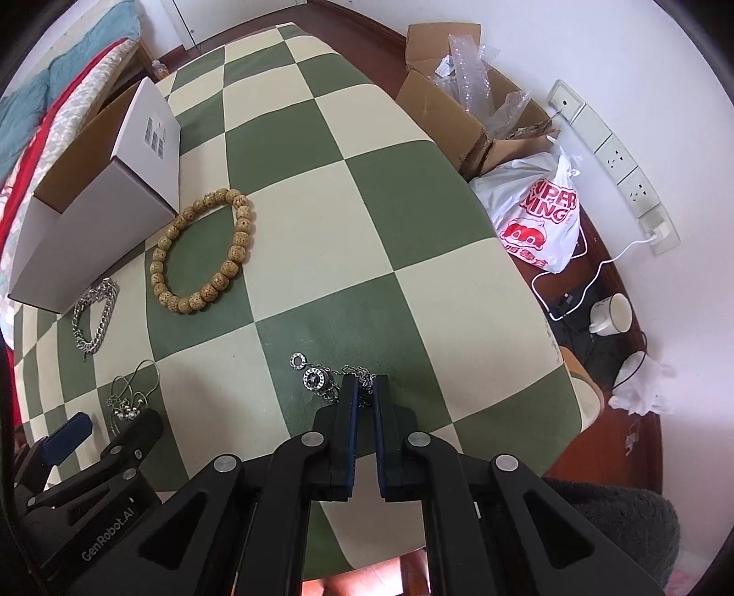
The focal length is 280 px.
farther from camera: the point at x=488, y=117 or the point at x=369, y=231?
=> the point at x=488, y=117
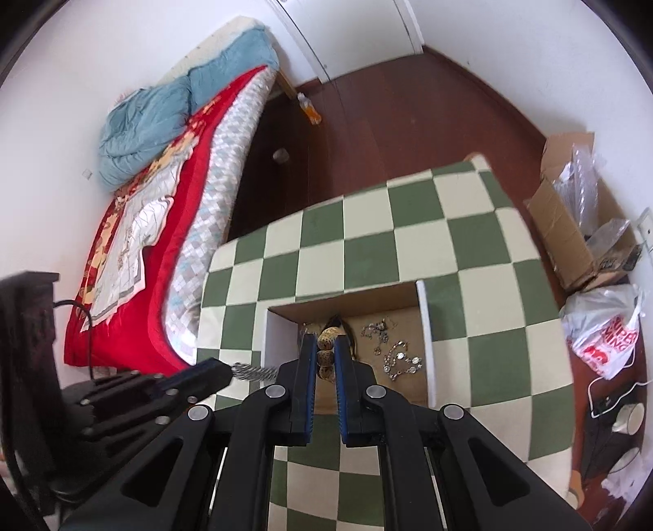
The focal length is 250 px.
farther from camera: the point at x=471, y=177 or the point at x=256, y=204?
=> the point at x=256, y=204
